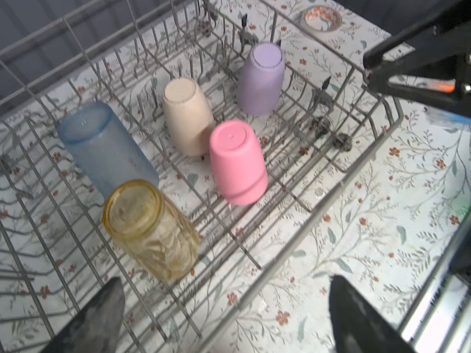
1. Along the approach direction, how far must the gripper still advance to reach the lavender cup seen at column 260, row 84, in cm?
approx. 33.6 centimeters
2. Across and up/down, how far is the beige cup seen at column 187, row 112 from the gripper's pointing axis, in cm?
left by 4.9 centimeters, down by 4.4 centimeters
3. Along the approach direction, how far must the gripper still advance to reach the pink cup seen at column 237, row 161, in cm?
approx. 22.6 centimeters
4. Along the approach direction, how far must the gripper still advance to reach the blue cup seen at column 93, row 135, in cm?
approx. 21.3 centimeters
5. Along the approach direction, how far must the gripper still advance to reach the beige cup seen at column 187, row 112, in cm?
approx. 28.5 centimeters
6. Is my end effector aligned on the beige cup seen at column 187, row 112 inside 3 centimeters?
no
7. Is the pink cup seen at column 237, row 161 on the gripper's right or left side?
right
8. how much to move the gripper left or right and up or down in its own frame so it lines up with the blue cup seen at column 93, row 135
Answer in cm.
left by 14.8 centimeters, down by 4.2 centimeters
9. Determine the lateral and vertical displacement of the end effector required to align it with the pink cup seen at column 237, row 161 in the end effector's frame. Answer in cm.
right by 1.8 centimeters, down by 8.3 centimeters
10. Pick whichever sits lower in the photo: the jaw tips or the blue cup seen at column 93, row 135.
the jaw tips
